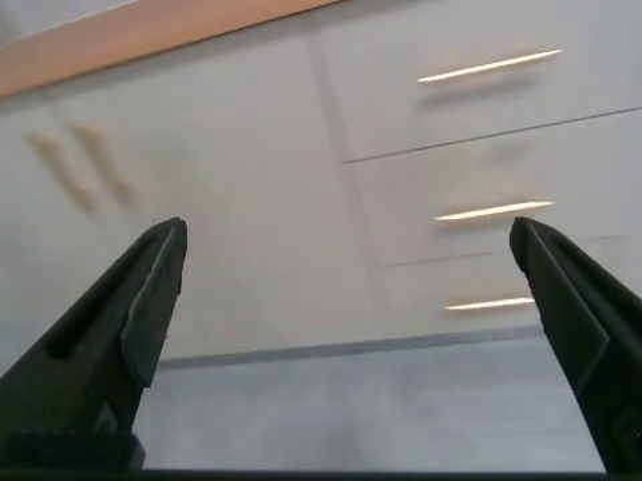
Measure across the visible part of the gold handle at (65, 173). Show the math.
Real span ≈ 14.9 cm
Opposite edges: (36, 134), (92, 209)
Span in the image = sqrt((92 - 36)^2 + (209 - 134)^2) = 94 px
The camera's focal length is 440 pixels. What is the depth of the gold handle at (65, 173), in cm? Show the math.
Depth = focal length * real span / span in the image = 440 * 14.9 / 94 = 69.7 cm
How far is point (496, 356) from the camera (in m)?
0.990
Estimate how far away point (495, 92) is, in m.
0.592
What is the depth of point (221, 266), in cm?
85.0
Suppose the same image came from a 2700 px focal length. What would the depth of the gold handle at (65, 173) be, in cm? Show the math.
Depth = focal length * real span / span in the image = 2700 * 14.9 / 94 = 428.0 cm
